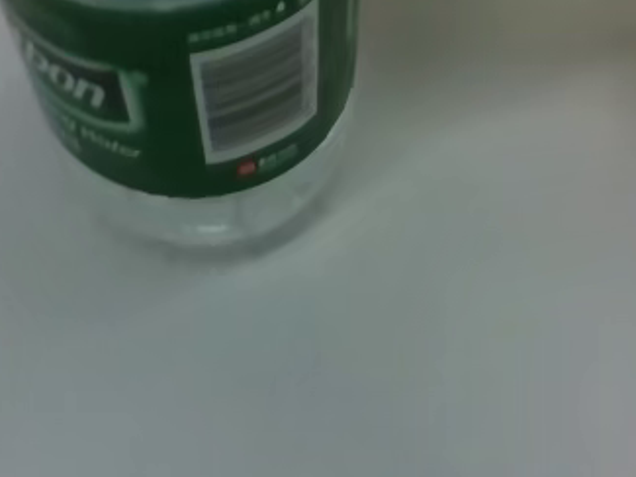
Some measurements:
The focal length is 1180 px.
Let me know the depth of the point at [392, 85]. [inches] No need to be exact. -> 10 in
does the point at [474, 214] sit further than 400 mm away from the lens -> no
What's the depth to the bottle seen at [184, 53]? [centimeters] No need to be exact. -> 17 cm
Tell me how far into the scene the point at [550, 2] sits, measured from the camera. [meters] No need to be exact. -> 0.26 m
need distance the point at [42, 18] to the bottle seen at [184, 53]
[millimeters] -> 21 mm
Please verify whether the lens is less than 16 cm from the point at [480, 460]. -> no
